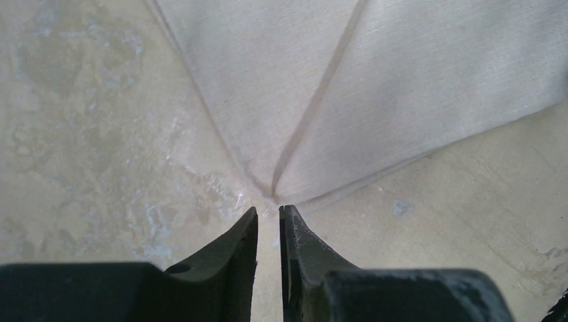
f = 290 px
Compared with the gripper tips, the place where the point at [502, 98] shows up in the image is higher.
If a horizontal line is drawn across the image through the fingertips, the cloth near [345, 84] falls above it.
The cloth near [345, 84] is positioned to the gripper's right.
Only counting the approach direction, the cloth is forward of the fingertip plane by 4 inches.
